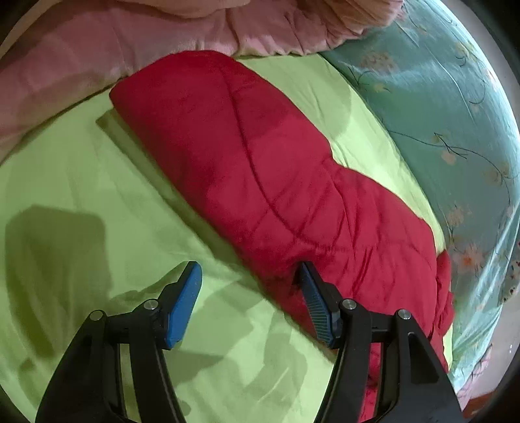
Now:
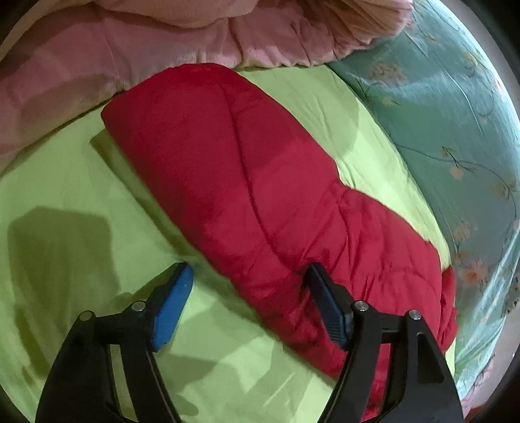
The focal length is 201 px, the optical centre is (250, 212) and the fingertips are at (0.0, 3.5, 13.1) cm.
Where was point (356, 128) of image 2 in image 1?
[349, 113]
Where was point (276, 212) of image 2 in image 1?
[275, 179]
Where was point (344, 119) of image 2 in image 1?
[336, 105]
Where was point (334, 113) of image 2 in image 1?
[327, 99]
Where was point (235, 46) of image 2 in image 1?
[231, 35]
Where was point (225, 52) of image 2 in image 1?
[222, 41]
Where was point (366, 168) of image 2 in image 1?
[358, 150]
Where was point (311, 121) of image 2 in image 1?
[305, 104]
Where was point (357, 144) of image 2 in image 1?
[349, 128]
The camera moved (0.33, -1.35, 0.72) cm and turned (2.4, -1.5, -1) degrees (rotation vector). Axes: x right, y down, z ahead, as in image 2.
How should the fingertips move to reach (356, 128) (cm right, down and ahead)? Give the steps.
In image 1: (349, 113)
Lens distortion: too large to triangulate
Depth ≈ 23.6 cm
Right of the camera ≈ 14.9 cm
Down from the camera ≈ -11.8 cm
Offset = (right, down, depth) - fingertips = (14.9, -11.8, 23.6) - (0.0, 3.5, 13.1) = (14.9, -15.3, 10.5) cm
Is that point where the fingertips would close? no
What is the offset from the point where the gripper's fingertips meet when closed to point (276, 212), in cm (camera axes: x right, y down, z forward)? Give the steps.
In image 1: (275, 179)
Lens distortion: small
With the camera's turn undone = (275, 179) rotated by (-2.4, 1.5, 1) degrees = (281, 188)
Shift in y = 188 - 212 = -24 px
Pixels from centre = 188 - 212 = -24 px
Depth = (focal length * move down - pixels from centre * move ahead) / shift = (201 * (-1.35) - (-24) * 0.72) / (-24) = (-271.35 - (-17.28)) / (-24) = -254.07 / (-24) = 10.6 cm
Right of the camera = (x - centre x) * depth / focal length = (276 - 250) * 10.6 / 201 = 1.4 cm
Down from the camera = (y - centre y) * depth / focal length = (212 - 212) * 10.6 / 201 = 0.0 cm
Offset = (right, down, depth) - fingertips = (1.4, 0.0, 10.6) - (0.0, 3.5, 13.1) = (1.4, -3.5, -2.5) cm
Is that point where the fingertips would close? no
